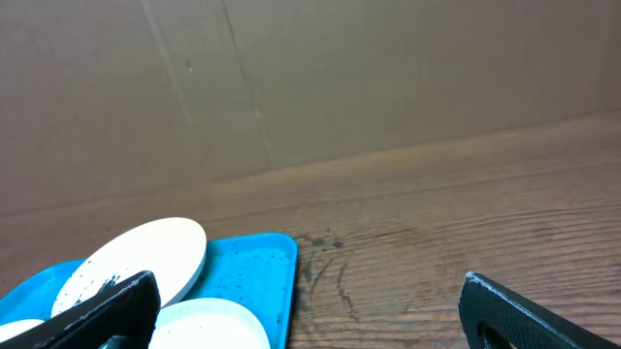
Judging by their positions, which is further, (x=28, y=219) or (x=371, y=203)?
(x=28, y=219)

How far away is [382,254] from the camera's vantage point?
358mm

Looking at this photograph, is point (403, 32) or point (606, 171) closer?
point (606, 171)

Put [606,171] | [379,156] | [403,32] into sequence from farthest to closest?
[379,156] > [403,32] > [606,171]

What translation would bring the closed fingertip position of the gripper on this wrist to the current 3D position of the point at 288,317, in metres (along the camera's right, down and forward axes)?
(-0.018, 0.102, 0.203)

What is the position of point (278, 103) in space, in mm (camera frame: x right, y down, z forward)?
(-54, -131, 589)

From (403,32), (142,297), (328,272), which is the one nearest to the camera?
(142,297)

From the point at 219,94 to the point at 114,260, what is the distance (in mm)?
330

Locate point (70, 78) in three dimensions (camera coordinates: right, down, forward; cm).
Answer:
(-46.6, -18.7, 61.2)

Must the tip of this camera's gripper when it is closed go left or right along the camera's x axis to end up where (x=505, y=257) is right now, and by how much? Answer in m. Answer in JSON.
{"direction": "right", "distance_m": 0.198}

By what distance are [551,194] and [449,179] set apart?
0.400 ft

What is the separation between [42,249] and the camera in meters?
0.571

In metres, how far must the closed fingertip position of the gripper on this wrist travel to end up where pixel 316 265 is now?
0.283

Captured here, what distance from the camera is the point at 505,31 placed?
49.5cm

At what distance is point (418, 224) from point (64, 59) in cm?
69.7

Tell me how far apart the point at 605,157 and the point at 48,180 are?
105.6cm

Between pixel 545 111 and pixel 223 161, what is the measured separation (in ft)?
1.988

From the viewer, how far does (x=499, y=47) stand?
1.663 ft

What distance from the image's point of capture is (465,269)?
1.022 ft

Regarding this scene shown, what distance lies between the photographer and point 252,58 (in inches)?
21.99

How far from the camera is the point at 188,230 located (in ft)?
1.422

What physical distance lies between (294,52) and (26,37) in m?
0.507

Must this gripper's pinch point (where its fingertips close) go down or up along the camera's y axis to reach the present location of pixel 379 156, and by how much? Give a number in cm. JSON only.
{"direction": "up", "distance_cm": 6.6}

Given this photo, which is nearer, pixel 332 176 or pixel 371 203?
pixel 371 203

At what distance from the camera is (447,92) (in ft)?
1.795

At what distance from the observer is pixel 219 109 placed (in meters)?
0.607

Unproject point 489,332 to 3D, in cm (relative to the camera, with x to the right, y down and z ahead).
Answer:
(4.7, 4.1, 8.1)
